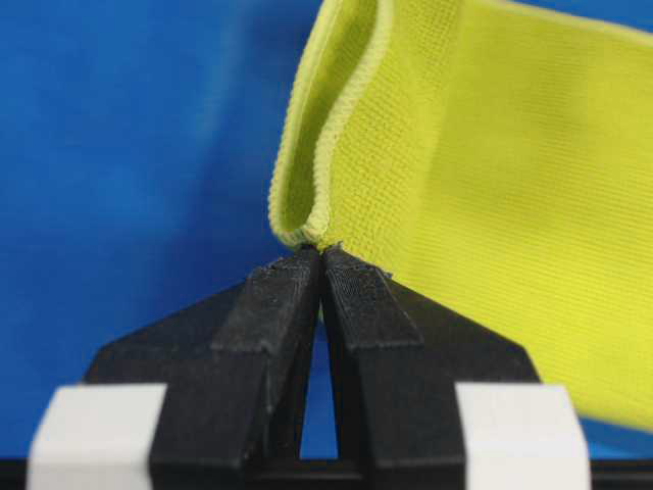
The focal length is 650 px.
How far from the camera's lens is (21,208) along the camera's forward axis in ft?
0.723

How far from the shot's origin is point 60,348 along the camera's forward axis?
0.663 ft

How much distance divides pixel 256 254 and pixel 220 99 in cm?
6.0

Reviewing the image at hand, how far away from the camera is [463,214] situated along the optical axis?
7.40 inches

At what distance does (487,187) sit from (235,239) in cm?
8.1

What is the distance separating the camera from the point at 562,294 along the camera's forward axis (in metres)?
0.185

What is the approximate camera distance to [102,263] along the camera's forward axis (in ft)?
0.694

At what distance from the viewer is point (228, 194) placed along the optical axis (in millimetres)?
218

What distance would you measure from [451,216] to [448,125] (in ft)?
0.089

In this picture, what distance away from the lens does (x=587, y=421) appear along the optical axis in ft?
0.616

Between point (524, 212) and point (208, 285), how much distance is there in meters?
0.099

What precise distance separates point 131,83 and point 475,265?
13.7 cm

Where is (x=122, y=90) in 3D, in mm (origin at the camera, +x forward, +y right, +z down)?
(232, -69, -54)

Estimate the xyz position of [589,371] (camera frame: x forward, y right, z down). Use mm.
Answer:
(183, 77, 37)

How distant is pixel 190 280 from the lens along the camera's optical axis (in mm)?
208

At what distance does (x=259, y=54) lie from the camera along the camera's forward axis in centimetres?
23.4

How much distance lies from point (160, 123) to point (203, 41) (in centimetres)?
3.5

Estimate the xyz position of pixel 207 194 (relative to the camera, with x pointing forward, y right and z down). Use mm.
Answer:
(218, -36, -16)
